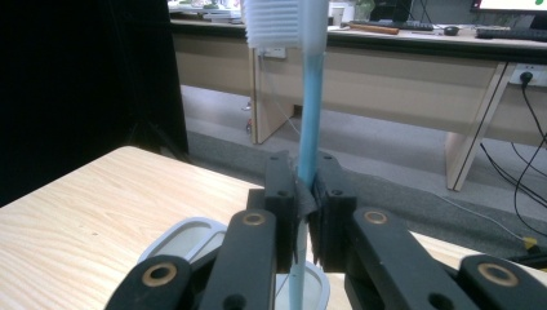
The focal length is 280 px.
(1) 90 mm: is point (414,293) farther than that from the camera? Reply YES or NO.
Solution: NO
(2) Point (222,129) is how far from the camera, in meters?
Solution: 2.001
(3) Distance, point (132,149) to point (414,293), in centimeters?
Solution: 63.8
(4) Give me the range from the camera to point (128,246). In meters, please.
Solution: 0.378
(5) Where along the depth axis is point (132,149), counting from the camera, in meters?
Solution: 0.596
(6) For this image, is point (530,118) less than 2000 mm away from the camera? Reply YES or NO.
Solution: YES
